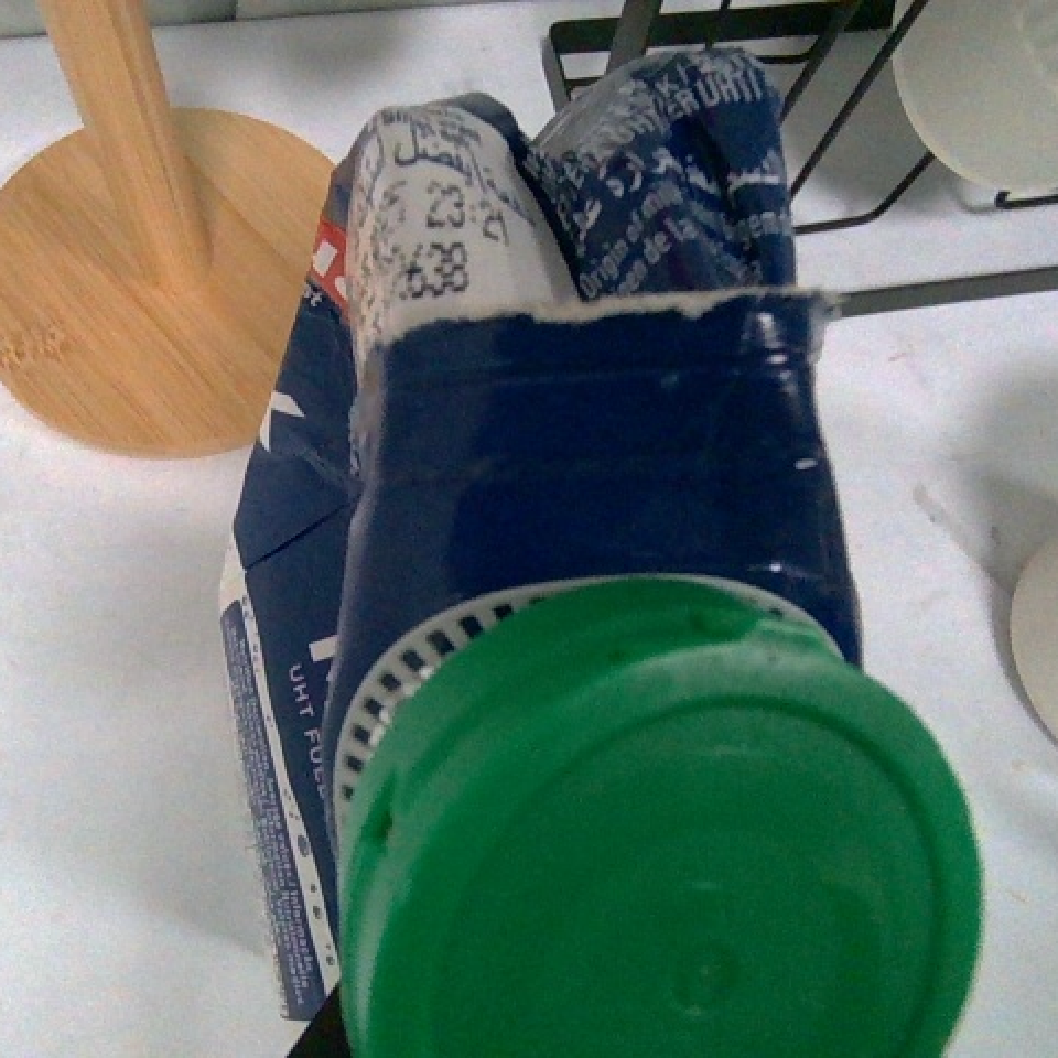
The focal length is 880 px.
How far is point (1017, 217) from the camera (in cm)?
30.5
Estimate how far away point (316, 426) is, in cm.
11.6
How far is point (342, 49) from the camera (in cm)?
32.3
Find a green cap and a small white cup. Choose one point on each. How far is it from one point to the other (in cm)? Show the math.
Green cap: at (649, 827), depth ≈ 5.3 cm
Small white cup: at (1008, 82), depth ≈ 20.7 cm
Offset across the image ≈ 17.9 cm
Depth offset = 20.7 - 5.3 = 15.4 cm
Total distance = √(offset across the image² + depth offset²) = √(17.9² + 15.4²) = 23.6 cm
